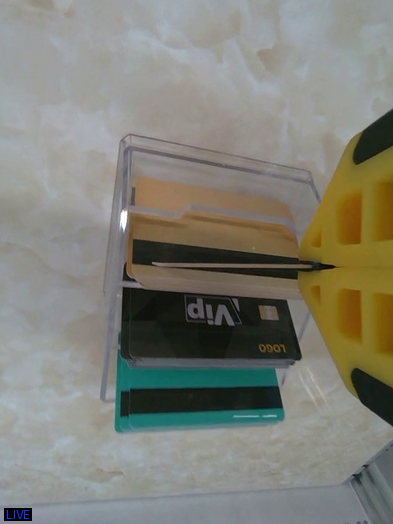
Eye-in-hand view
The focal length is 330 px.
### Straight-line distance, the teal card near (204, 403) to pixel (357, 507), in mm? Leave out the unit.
523

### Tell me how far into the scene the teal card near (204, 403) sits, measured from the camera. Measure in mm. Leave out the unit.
170

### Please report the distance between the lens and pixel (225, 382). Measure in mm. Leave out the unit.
178

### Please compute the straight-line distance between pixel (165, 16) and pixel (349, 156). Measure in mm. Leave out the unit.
113

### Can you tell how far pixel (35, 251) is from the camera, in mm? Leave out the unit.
181

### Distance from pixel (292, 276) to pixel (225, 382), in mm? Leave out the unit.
70

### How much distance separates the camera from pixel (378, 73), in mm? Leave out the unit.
162

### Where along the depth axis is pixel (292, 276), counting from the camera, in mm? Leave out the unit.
158

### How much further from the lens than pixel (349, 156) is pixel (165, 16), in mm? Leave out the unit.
69

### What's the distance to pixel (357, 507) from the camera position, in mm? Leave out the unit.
505

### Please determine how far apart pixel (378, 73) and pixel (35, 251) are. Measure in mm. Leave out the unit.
200

